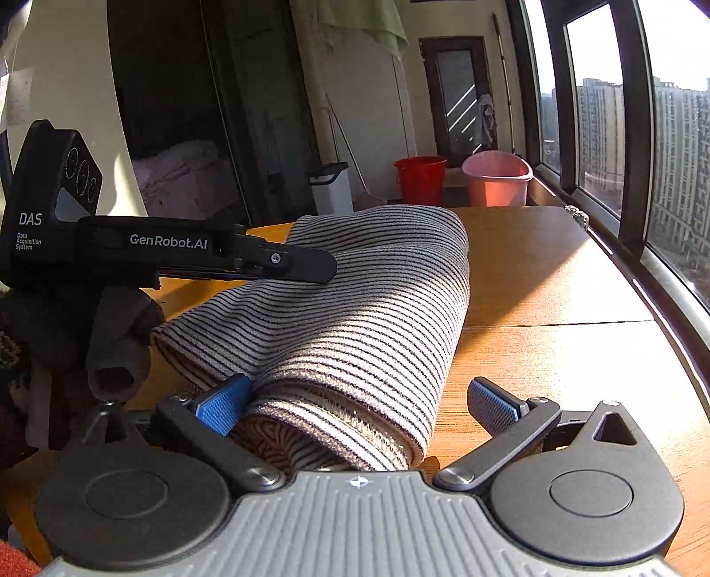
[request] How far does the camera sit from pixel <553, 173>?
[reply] It's roughly 166.6 cm from the lens.
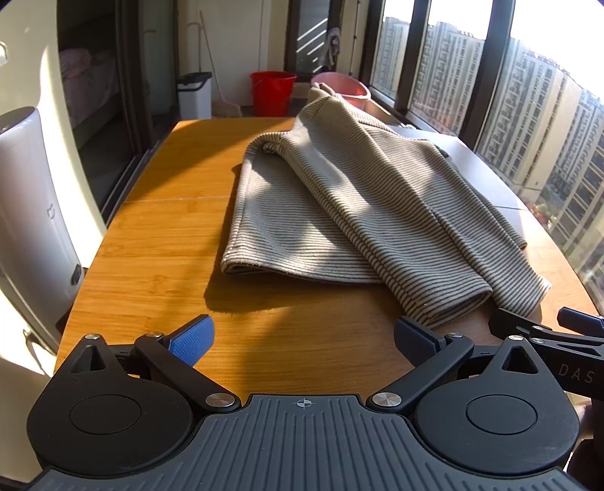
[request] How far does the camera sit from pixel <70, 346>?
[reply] It's roughly 13.7 cm from the lens.
